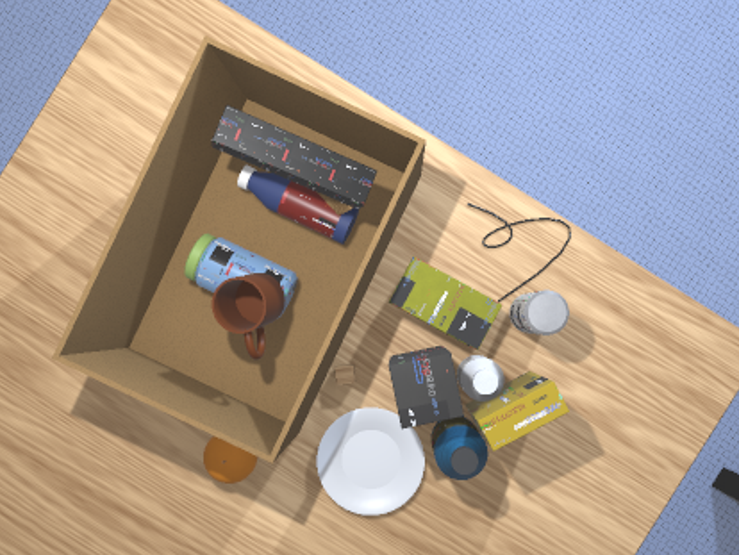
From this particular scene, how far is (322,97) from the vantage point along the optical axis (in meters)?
0.855

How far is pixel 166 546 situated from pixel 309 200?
0.499 meters

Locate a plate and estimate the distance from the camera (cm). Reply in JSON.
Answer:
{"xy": [370, 461], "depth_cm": 104.7}

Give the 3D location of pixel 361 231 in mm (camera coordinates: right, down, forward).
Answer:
(-10, -62, 1064)

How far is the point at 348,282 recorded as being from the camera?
1.061m

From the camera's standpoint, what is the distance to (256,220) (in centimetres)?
107.0

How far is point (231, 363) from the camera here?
1062 mm

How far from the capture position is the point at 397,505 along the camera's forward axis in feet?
3.374

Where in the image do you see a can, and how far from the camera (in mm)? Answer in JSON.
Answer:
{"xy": [539, 313], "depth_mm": 919}

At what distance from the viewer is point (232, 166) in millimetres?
1075

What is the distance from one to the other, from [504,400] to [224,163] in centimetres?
48.6

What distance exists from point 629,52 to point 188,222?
4.276ft

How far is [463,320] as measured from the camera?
3.224 ft

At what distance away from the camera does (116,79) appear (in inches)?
42.91

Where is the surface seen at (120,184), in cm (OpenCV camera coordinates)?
(-33.3, -12.4, 108.3)

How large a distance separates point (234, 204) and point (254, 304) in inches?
6.20

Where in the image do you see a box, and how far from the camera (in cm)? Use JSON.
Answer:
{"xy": [518, 409], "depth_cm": 87.9}
